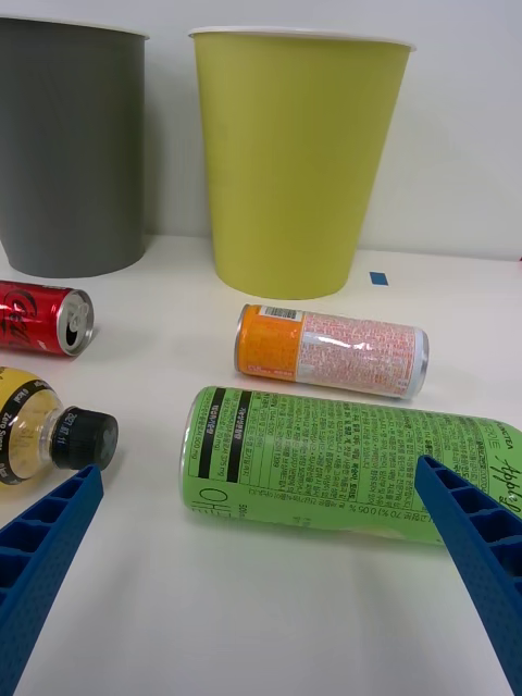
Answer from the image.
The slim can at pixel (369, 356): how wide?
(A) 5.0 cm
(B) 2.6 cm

(A) 5.0 cm

